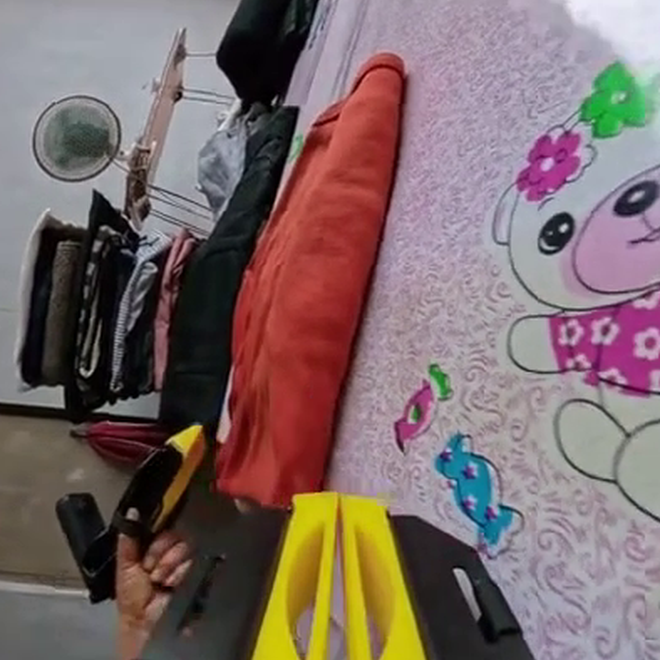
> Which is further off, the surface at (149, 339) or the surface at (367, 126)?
the surface at (149, 339)
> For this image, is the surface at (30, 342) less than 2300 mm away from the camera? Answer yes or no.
yes
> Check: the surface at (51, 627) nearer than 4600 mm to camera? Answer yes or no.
yes
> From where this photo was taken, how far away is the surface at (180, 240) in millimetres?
1123 mm
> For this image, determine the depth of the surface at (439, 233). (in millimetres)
227 mm
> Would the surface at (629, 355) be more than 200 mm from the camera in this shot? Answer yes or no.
no
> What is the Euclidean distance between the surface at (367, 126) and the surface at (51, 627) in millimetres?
2746 mm
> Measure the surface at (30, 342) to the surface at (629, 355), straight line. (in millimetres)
1238 mm
